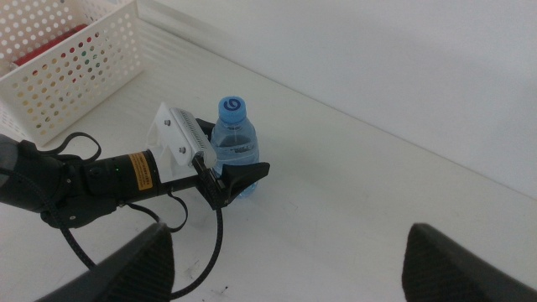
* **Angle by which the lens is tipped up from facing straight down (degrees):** 38
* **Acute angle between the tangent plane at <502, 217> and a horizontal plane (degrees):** 0
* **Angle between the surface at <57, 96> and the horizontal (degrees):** 84
